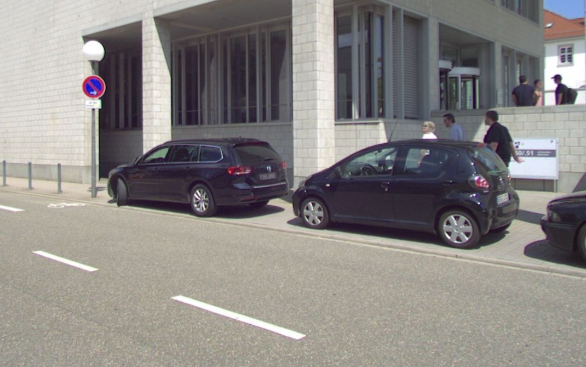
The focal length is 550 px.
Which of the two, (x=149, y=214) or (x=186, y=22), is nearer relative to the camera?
(x=149, y=214)

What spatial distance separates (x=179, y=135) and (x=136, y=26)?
4018 millimetres

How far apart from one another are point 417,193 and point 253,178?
3208 millimetres

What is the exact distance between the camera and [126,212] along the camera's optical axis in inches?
465

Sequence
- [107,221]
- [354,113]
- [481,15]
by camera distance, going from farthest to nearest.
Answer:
[481,15] > [354,113] > [107,221]

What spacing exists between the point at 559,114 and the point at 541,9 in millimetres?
12388

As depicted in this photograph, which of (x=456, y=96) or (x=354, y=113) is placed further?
(x=456, y=96)

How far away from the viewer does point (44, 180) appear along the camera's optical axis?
61.7 feet

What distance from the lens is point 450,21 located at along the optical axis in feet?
55.4

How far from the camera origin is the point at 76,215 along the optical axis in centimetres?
1102

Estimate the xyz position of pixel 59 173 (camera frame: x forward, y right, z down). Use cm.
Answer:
(1810, -806, -31)

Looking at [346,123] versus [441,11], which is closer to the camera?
[346,123]

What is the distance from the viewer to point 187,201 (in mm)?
10829

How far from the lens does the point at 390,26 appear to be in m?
14.0

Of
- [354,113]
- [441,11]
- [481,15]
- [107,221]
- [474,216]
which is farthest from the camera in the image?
[481,15]

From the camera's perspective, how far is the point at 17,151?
65.8 ft

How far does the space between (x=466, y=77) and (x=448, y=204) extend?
1319 centimetres

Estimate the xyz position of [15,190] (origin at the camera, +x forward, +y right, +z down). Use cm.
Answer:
(1650, -883, 26)

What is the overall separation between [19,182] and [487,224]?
1686cm

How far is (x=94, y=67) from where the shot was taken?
17.4 meters

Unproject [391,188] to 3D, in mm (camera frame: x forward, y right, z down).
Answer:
(8392, 1421, 66)

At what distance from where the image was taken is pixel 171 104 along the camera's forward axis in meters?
15.3

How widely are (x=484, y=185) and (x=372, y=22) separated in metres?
7.65
